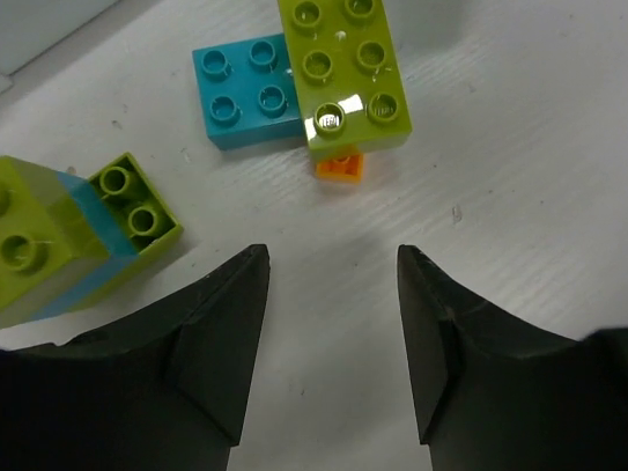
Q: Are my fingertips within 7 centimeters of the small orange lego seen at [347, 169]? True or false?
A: true
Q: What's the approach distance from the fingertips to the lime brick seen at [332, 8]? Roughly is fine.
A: 5 centimeters
